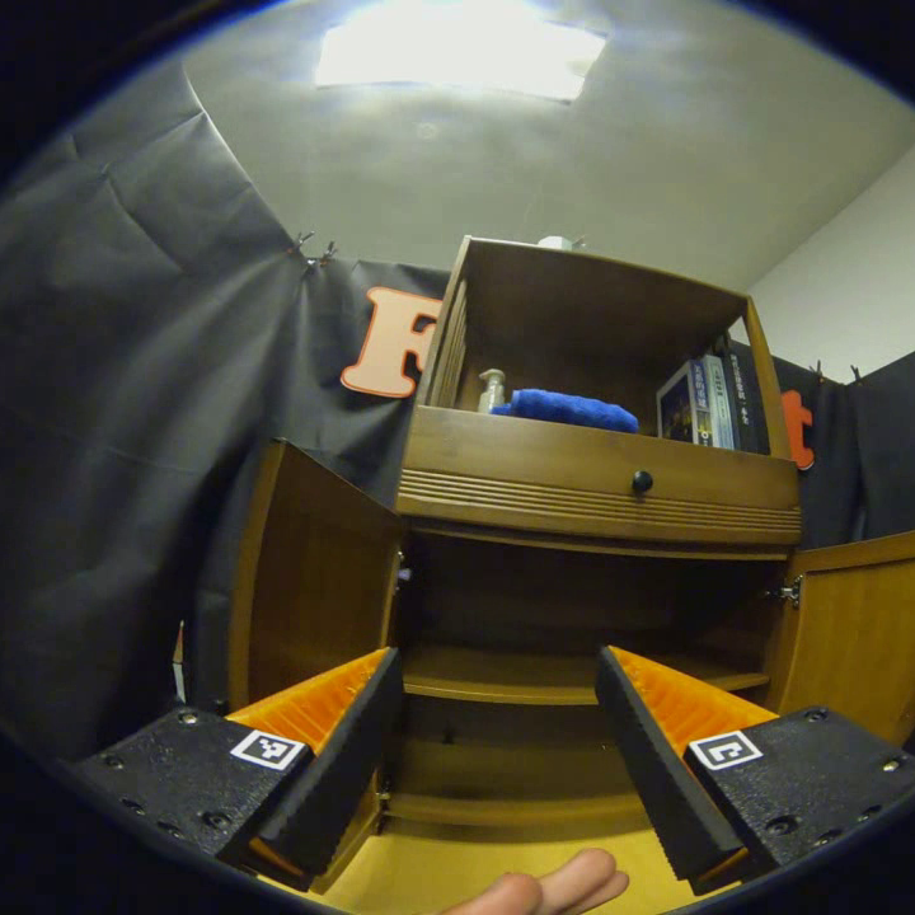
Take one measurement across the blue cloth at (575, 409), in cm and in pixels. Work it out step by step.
Actual size ≈ 17.1 cm
Edges: (511, 401), (636, 418)
Size in the image = sqrt((636 - 511)^2 + (418 - 401)^2) = 126 px
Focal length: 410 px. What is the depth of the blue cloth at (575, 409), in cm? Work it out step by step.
Depth = focal length * actual size / size in the image = 410 * 17.1 / 126 = 55.6 cm
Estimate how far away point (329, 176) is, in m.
1.335
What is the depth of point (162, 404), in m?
0.487
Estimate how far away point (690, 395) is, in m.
0.679
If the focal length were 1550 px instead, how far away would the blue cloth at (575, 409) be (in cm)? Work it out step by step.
Depth = focal length * actual size / size in the image = 1550 * 17.1 / 126 = 210.4 cm
